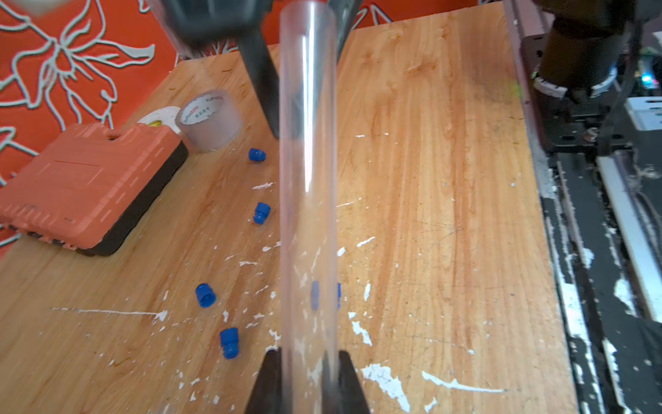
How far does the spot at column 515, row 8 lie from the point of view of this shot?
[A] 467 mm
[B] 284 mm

A

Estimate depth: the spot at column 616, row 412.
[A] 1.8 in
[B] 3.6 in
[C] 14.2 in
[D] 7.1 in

D

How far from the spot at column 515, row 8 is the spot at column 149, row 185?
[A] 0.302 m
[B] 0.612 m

B

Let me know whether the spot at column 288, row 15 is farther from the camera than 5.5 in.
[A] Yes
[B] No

B

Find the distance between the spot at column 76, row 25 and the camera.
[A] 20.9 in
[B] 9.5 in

A

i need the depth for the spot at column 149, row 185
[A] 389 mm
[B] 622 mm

A

